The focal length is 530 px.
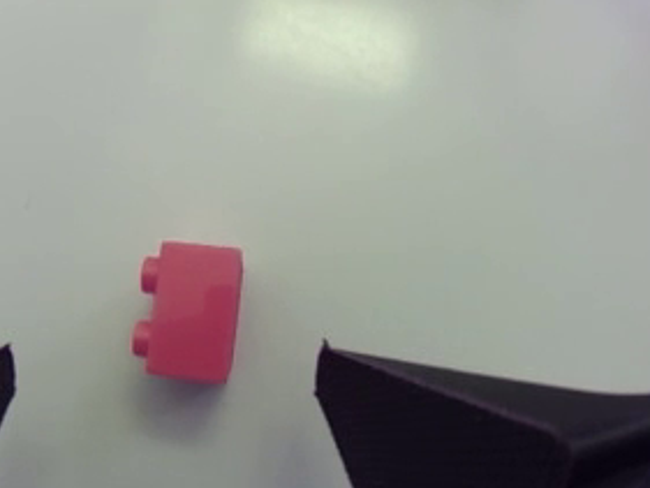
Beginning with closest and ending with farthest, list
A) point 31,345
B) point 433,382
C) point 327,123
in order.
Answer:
point 433,382
point 31,345
point 327,123

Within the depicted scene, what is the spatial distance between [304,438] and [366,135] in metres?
0.092

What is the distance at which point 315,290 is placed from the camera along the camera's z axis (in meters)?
0.152

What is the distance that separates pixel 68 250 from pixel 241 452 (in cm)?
7.9

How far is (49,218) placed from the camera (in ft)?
0.470

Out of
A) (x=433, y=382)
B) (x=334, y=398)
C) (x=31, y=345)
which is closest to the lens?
(x=433, y=382)

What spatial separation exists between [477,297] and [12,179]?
0.494ft

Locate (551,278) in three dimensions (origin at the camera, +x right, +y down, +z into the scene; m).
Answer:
(0.077, 0.012, 0.164)

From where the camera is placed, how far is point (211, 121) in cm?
15.5

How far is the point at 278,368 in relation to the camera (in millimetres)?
147

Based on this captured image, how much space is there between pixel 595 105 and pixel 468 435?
0.522ft

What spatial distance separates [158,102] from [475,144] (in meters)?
0.103

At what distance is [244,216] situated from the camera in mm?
152

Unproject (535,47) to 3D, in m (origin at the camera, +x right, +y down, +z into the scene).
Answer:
(0.084, -0.070, 0.178)

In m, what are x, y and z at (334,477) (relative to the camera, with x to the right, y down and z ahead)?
(0.006, 0.068, 0.144)

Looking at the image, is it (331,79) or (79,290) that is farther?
(331,79)

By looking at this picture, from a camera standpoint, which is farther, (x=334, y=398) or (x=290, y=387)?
(x=290, y=387)

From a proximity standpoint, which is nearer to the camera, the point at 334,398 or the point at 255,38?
the point at 334,398

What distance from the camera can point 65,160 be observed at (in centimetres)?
14.7

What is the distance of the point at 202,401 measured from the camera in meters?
0.142

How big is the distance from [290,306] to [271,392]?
0.025 metres

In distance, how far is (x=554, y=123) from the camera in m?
0.173

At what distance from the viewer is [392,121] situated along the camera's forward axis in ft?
0.537
